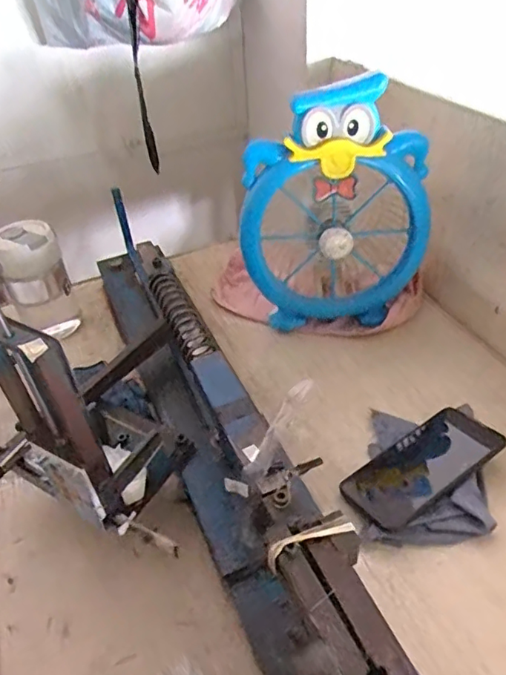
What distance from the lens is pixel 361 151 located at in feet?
1.952

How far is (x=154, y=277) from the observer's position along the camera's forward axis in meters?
0.582

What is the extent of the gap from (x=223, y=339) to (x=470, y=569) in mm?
408

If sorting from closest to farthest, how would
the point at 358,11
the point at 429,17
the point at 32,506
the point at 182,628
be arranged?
1. the point at 182,628
2. the point at 32,506
3. the point at 358,11
4. the point at 429,17

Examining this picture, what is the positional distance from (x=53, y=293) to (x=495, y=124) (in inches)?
25.60

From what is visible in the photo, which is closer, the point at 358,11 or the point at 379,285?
the point at 379,285

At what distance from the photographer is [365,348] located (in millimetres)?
707

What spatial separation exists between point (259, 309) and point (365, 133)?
0.297m

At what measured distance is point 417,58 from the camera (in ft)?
3.679

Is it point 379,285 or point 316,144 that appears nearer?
point 316,144

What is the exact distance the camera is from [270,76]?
1.108 meters

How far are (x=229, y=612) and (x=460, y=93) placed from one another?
1.264 meters

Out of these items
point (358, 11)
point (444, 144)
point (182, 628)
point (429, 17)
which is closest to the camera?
point (182, 628)

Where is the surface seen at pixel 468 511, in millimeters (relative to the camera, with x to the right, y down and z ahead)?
(198, 160, 498)

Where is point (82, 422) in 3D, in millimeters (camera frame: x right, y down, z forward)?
(-122, 61, 389)

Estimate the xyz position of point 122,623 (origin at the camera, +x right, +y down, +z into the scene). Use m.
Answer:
(-0.113, 0.248, 0.469)

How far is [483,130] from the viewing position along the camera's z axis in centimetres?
60.6

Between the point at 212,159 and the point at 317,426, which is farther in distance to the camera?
the point at 212,159

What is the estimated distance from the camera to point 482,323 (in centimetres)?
69.2

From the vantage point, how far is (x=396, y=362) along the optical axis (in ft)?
2.206

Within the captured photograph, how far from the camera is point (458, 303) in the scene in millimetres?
722

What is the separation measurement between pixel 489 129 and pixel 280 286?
29.8 centimetres

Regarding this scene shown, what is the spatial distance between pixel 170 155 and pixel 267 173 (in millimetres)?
607
